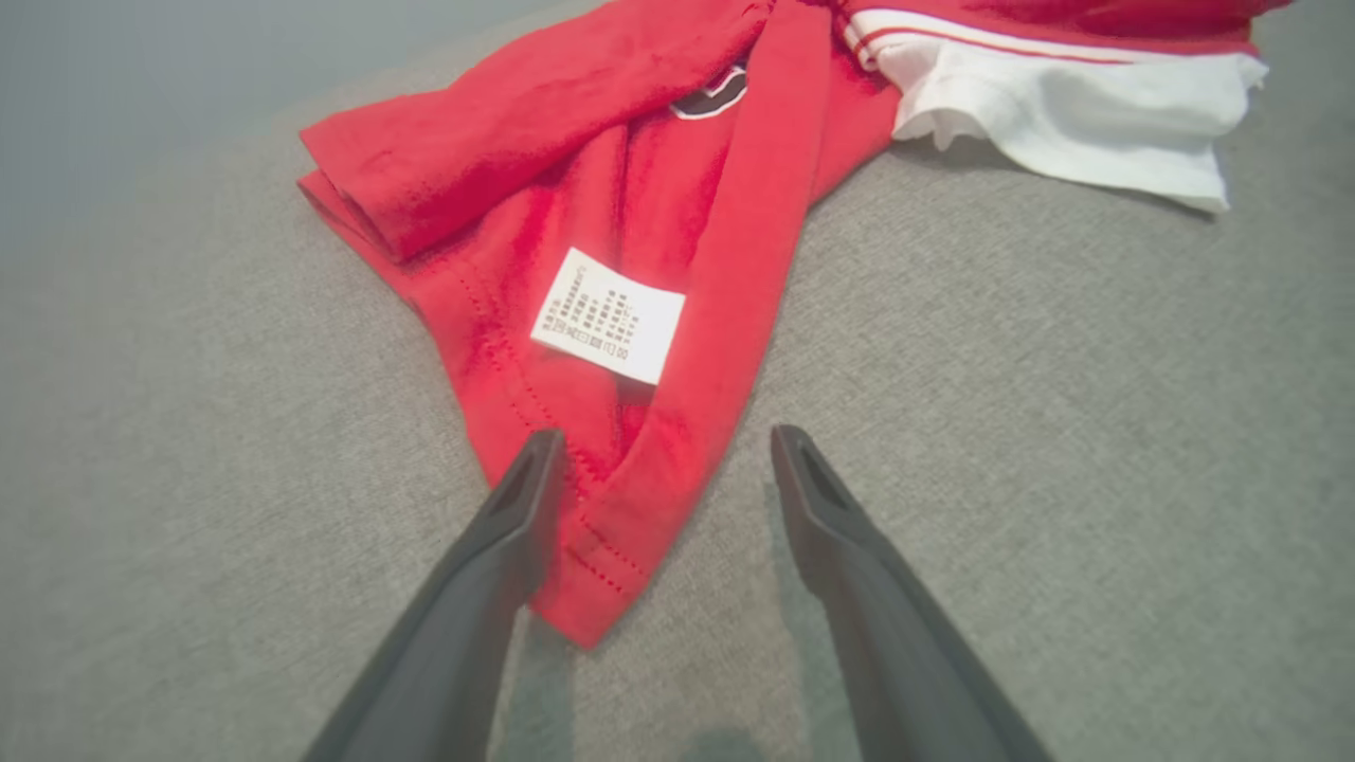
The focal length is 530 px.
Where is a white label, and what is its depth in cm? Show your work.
Location: (609, 319)
Edge pixels: (549, 292), (671, 340)
Apparent size = √((671 − 549)² + (340 − 292)²) = 131 px
Physical size ≈ 3.3 cm
Depth = focal length × physical size / apparent size = 530 × 3.3 / 131 = 13.4 cm
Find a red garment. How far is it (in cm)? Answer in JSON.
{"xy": [520, 165], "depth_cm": 15.5}
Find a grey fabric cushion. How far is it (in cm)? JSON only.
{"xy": [1061, 366], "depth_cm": 13.3}
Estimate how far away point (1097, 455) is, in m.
0.122
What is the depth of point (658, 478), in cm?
11.4
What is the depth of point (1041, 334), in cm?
13.8
